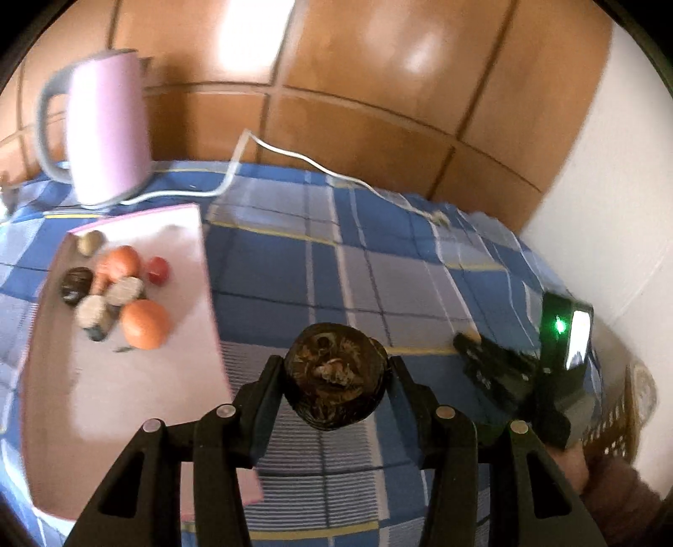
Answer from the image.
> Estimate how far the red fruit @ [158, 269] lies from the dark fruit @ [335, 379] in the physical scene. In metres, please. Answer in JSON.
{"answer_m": 0.198}
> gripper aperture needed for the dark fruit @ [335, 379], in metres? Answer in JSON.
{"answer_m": 0.042}
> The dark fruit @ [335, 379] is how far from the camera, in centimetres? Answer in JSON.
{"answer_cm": 9.2}
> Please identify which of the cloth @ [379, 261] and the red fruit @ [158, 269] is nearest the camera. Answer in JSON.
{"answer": "red fruit"}
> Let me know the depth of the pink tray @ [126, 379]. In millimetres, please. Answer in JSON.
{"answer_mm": 142}
